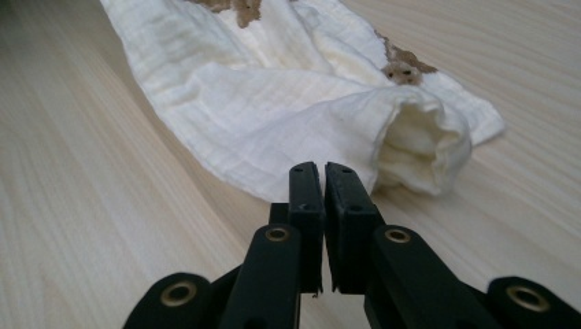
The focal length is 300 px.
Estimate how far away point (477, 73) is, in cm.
19.2
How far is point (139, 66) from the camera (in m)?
0.18
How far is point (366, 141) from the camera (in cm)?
11.6
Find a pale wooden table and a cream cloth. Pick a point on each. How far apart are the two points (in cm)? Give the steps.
Pale wooden table: at (82, 226), depth ≈ 16.0 cm
Cream cloth: at (274, 96), depth ≈ 16.8 cm
Offset across the image ≈ 12.6 cm
Depth offset = 16.8 - 16.0 = 0.8 cm
Straight-line distance = sqrt(offset across the image^2 + depth offset^2) = sqrt(12.6^2 + 0.8^2) = 12.6 cm
